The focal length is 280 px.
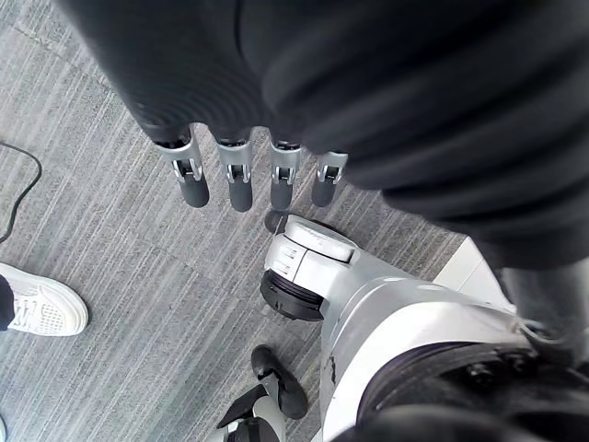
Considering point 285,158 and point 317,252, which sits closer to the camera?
point 285,158

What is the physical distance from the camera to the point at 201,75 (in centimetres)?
6.6

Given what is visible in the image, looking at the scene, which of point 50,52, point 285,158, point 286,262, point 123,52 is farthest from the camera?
point 50,52

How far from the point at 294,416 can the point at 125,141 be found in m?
0.70

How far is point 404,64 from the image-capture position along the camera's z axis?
0.170 feet

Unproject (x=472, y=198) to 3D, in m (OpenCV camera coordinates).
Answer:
(0.043, -0.008, 0.070)

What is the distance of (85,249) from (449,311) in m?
0.70

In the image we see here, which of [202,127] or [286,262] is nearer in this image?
[286,262]

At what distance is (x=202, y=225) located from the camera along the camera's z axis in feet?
1.92

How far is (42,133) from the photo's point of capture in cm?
54.6

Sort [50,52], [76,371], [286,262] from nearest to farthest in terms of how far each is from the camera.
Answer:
[286,262] → [50,52] → [76,371]

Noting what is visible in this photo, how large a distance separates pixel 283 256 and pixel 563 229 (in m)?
0.26

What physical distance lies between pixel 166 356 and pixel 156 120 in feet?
2.27

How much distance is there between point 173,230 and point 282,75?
591mm

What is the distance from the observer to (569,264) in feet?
0.25

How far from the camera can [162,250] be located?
0.59 metres

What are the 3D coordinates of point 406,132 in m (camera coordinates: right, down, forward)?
(0.023, -0.022, 0.063)

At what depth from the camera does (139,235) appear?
58.7 cm

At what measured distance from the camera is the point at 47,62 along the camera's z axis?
1.719 feet

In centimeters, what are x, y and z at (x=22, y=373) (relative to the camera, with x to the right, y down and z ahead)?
(-65.8, 33.8, 64.0)

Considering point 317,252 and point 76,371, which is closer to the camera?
point 317,252

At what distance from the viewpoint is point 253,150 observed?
0.56m

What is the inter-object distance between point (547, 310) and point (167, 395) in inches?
31.00
